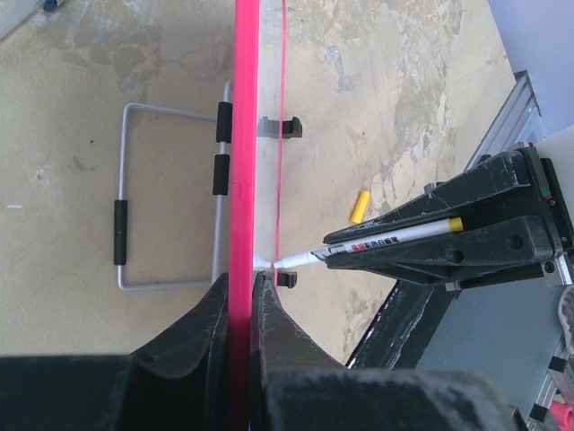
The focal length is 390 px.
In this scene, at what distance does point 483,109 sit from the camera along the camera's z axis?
0.639 meters

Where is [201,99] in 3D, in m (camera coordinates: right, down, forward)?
(-0.078, -0.105, 0.344)

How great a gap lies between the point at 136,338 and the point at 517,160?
0.998ft

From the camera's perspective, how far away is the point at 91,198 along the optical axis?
0.293 metres

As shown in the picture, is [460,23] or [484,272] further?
[460,23]

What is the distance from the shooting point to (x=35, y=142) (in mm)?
268

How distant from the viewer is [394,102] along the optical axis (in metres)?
0.504

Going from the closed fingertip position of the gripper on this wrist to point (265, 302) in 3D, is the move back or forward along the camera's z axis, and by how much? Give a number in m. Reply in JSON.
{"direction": "back", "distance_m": 0.037}

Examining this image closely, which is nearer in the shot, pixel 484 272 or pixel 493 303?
pixel 484 272

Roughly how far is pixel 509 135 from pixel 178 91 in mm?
599

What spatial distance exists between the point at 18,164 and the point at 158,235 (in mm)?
116

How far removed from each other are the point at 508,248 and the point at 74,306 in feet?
0.978

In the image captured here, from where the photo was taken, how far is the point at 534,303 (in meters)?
0.767

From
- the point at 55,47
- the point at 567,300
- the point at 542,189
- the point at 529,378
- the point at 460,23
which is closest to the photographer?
the point at 542,189

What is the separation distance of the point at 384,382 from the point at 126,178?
0.312m

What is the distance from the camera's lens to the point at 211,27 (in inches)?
13.66

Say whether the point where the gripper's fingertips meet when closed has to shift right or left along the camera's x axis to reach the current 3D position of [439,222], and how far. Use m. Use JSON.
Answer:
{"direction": "right", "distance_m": 0.110}

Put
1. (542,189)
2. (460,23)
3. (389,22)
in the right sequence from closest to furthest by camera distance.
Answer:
1. (542,189)
2. (389,22)
3. (460,23)

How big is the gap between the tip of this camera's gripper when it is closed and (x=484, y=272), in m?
0.160

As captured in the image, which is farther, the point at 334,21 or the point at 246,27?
the point at 334,21

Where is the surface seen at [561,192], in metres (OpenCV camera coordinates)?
(0.145, -0.012, 0.210)

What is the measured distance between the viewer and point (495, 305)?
0.676 metres

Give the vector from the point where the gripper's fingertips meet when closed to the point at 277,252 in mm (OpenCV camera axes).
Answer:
(6, 13, 256)

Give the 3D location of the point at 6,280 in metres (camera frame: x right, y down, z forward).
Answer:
(-0.201, 0.047, 0.261)

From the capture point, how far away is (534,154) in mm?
216

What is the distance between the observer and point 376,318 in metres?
0.506

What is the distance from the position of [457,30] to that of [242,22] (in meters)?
0.595
